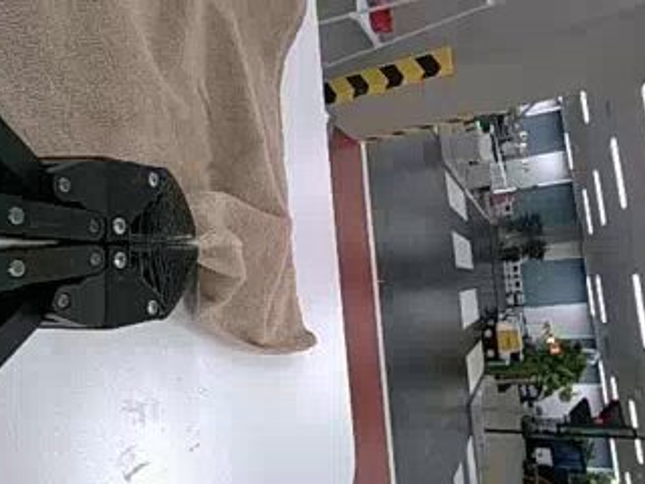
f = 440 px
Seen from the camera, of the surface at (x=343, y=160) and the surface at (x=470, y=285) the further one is the surface at (x=470, y=285).
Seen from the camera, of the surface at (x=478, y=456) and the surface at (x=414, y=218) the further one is the surface at (x=478, y=456).
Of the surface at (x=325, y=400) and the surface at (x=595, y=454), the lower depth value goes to the surface at (x=325, y=400).
